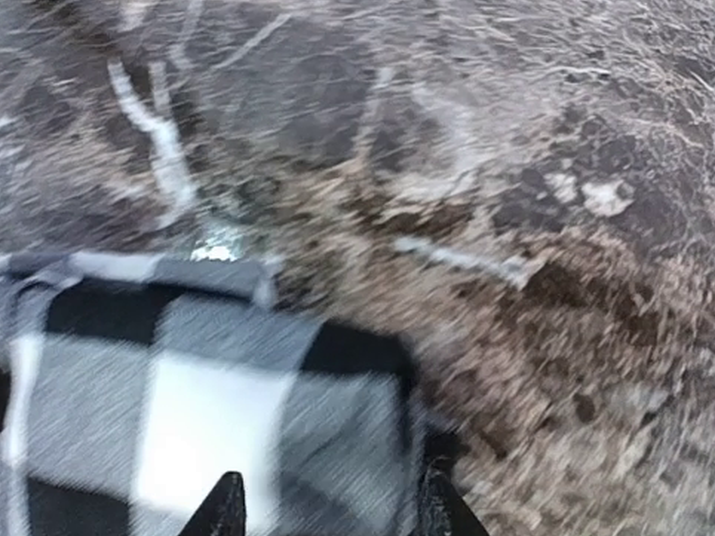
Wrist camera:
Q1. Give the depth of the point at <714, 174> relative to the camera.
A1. 14.0 cm

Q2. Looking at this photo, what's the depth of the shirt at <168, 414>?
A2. 11.7 cm

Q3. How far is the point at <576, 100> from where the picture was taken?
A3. 15.1 cm

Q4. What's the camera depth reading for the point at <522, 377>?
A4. 14.4 cm

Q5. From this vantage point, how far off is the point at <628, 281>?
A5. 14.2 cm

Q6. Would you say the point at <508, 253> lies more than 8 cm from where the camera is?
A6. yep

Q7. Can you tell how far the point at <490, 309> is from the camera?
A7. 14.8 cm

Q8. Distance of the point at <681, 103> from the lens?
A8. 14.4 cm

